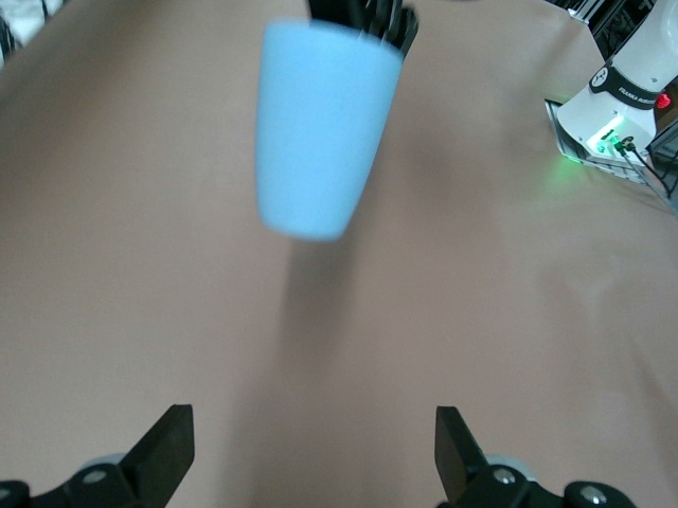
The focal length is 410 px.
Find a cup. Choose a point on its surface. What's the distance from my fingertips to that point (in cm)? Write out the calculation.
Where the fingertips would meet: at (316, 413), depth ≈ 16.4 cm
Cup: at (328, 79), depth ≈ 19.9 cm
Forward = object depth - fingertip depth = 19.9 - 16.4 = 3.5 cm
Right of the fingertips ≈ 0.4 cm
Down from the fingertips ≈ -14.9 cm
Distance = √(forward² + right² + down²) = √(3.5² + 0.4² + (-14.9)²) = 15.3 cm
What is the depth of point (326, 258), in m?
0.532
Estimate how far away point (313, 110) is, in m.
0.206
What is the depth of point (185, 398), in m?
0.397
